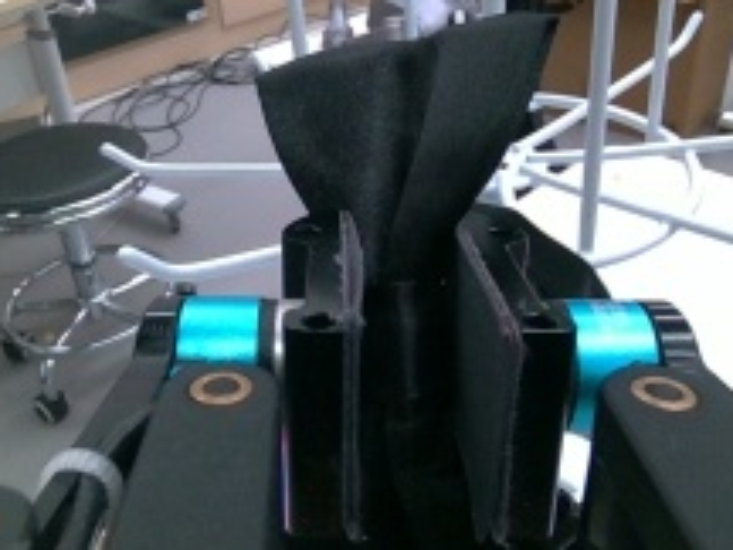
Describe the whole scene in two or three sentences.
A black gripper with two upright jaws and shiny blue-green parts at its sides fills the foreground, with a piece of black fabric rising up behind and between the jaws. In the background there is a round stool on wheels to the left and a white metal rack with several rods. Dark cables lie on the grey floor near the back.
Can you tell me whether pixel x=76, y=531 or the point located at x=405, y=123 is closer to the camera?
Pixel x=76, y=531
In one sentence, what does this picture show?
It shows a close view of a black robot gripper with a piece of dark fabric at its jaws, in a room with a wheeled stool and a white metal rack.
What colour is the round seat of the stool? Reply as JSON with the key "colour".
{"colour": "black"}
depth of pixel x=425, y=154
0.096 m
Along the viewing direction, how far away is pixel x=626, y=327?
0.085 m
